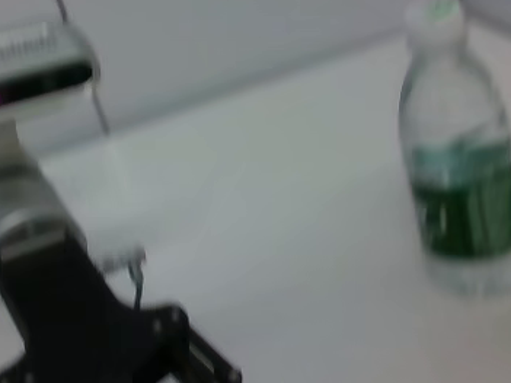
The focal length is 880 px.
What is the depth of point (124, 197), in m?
0.756
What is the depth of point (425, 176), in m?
0.493
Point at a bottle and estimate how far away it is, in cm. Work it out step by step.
Position in the image: (456, 139)
Endpoints: (427, 0), (486, 294)
Span in the image = sqrt((486 - 427)**2 + (294 - 0)**2) = 300 px
Actual span ~ 17.5 cm
Distance from the camera = focal length * actual span / span in the image = 880 * 17.5 / 300 = 51.3 cm
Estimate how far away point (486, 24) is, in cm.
89.0
